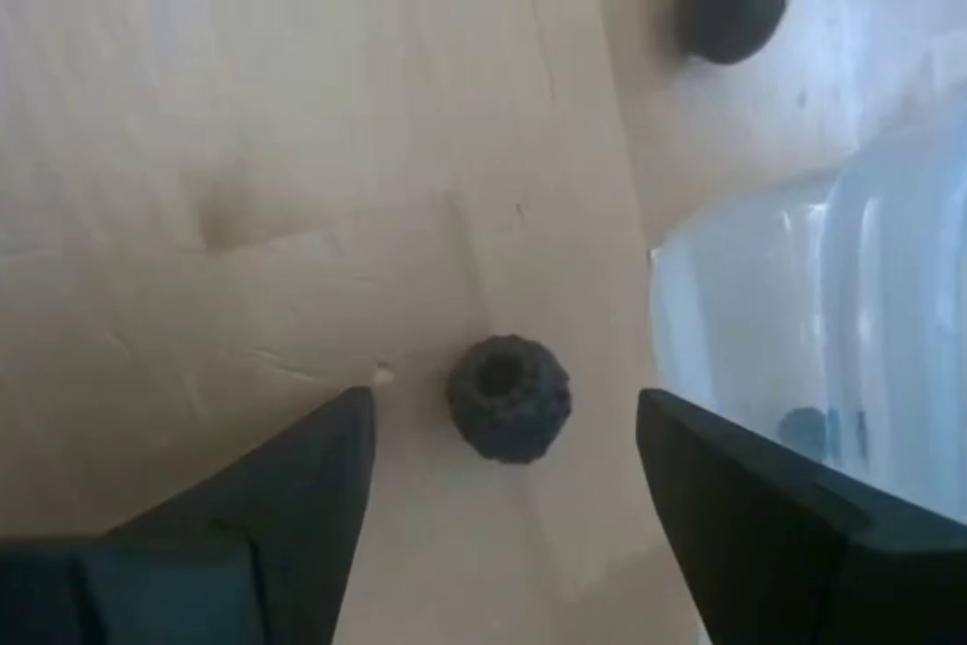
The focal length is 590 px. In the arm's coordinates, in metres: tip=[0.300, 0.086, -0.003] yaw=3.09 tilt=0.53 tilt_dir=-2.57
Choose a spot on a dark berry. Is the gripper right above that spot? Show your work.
Dark berry: pixel (509, 398)
Where the gripper would land: (518, 418)
Error right in the image ≈ -0.001 m
Error up in the image ≈ 0.004 m
Image right, in the arm's axes = (cos(yaw), sin(yaw)) = (cos(3.09), sin(3.09)) = (-0.999, 0.052)
Image up, in the arm's axes = (-sin(yaw), cos(yaw)) = (-0.052, -0.999)
Move = error right × image right + error up × image up = -0.001 × (-0.999, 0.052) + 0.004 × (-0.052, -0.999) = (0.001, -0.004) m
Target = tip + move = (0.300, 0.086) + (0.001, -0.004) = (0.301, 0.082) m
Length of the move = √(0.001² + (-0.004)²) = 0.004 m
Lined up (within 0.02 m)? 0.004 < 0.02, so yes
